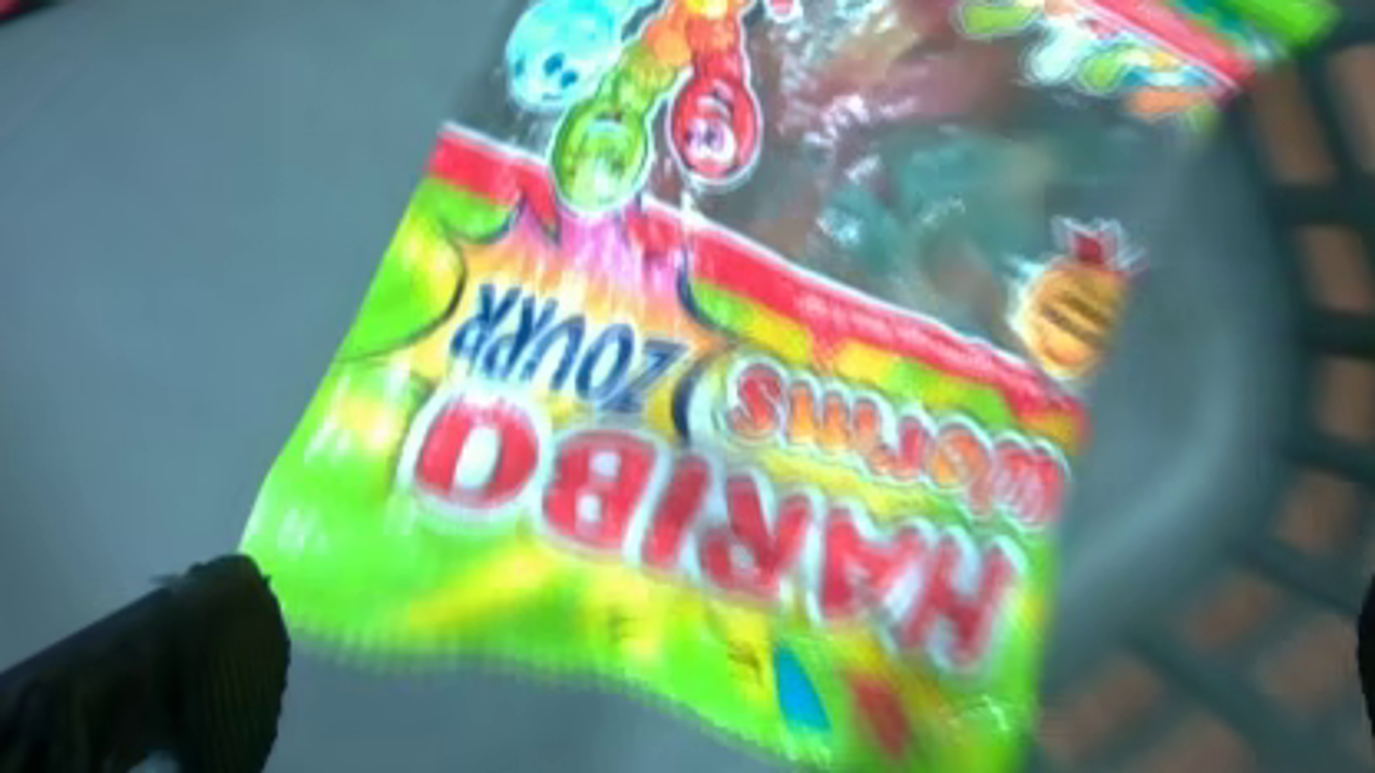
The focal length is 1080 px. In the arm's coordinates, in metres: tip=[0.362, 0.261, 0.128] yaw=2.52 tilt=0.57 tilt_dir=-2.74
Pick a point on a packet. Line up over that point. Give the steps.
Packet: pixel (675, 464)
Spot straight below the gripper: (659, 447)
Gap right in the image ≈ 0.003 m
Gap up in the image ≈ -0.003 m
Image right, in the arm's axes = (cos(yaw), sin(yaw)) = (cos(2.52), sin(2.52)) = (-0.813, 0.582)
Image up, in the arm's axes = (-sin(yaw), cos(yaw)) = (-0.582, -0.813)
Move = gap right × image right + gap up × image up = 0.003 × (-0.813, 0.582) + (-0.003) × (-0.582, -0.813) = (-0.001, 0.004) m
Target = tip + move = (0.362, 0.261) + (-0.001, 0.004) = (0.361, 0.265) m
Distance to move = √((-0.001)² + 0.004²) = 0.004 m
Lined up before the move (within 0.02 m)? 0.004 < 0.02, so yes
